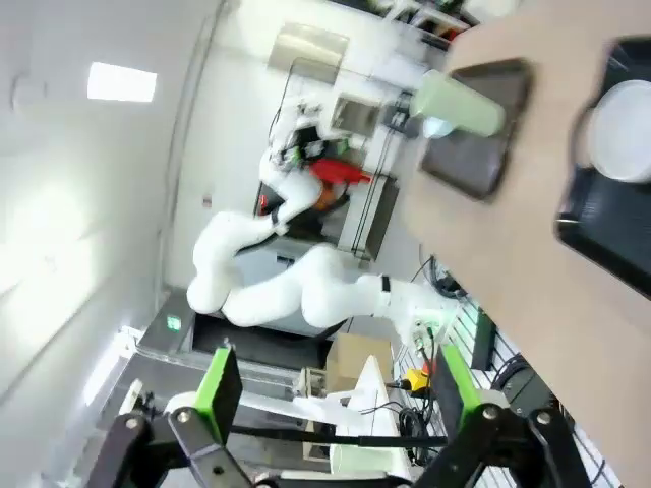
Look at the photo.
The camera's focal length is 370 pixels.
From the look of it, the green tumbler located at (458,107) is sixty centimetres from the camera.
Weighing the surface at (285,24) against the surface at (631,139) for camera distance, the nearer is the surface at (631,139).
The picture puts the greyish white bowl located at (627,132) at a depth of thirty centimetres.
